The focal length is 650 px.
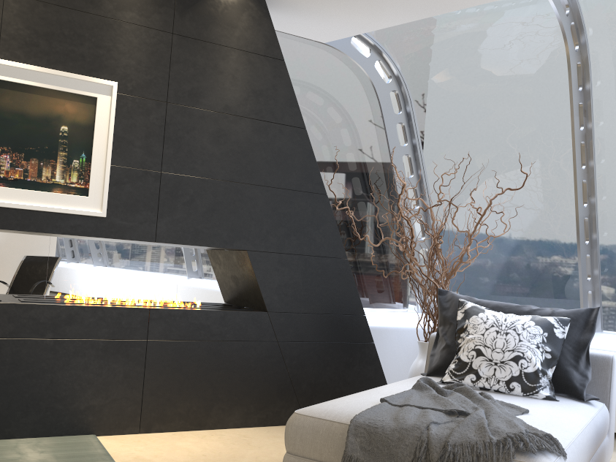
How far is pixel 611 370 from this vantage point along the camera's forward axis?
3942 millimetres

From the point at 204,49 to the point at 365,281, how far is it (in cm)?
264

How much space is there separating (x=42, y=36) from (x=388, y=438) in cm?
285

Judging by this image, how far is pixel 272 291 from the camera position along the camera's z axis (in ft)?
14.2

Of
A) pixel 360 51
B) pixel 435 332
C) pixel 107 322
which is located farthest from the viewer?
pixel 360 51

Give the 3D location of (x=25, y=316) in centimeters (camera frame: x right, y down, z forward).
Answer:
(-158, 48, 357)

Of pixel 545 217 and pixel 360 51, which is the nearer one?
pixel 545 217

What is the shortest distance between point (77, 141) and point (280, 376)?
199cm

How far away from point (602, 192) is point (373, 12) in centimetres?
228

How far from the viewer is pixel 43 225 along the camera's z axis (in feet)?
11.9

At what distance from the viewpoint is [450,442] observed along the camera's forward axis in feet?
8.27

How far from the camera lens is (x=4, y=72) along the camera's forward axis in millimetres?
3520

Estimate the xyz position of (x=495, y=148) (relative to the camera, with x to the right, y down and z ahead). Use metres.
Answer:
(1.61, -0.71, 5.61)

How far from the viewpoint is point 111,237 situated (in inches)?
150

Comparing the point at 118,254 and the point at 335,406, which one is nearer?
the point at 335,406

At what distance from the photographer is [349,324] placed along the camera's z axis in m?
4.64

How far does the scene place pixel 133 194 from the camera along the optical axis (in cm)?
388

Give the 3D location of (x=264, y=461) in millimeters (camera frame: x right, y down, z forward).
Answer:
(-236, 1260, 3528)

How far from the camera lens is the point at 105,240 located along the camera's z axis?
4157 millimetres

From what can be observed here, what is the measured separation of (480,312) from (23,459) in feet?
8.68

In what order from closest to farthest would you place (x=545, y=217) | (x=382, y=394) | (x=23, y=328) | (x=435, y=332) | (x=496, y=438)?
(x=496, y=438) → (x=382, y=394) → (x=23, y=328) → (x=435, y=332) → (x=545, y=217)

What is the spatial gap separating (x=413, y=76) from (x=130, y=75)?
2.91m

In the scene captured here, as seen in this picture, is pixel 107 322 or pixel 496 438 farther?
pixel 107 322
